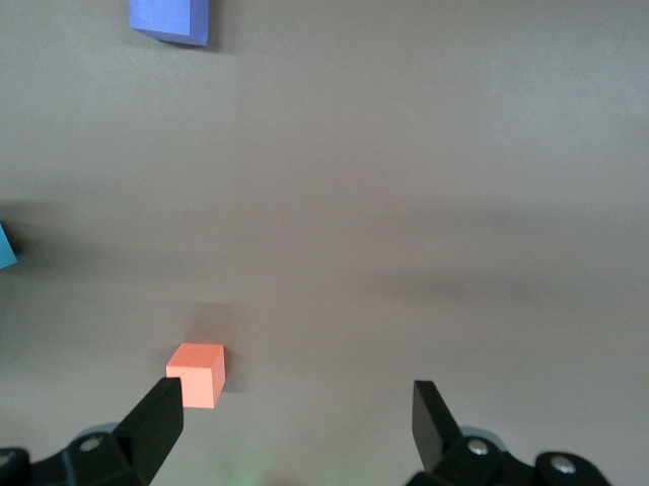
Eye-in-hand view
| the orange cube left-right offset relative to the gripper | 15.8 centimeters to the left |
| the orange cube axial distance ahead of gripper | 33.7 centimeters |
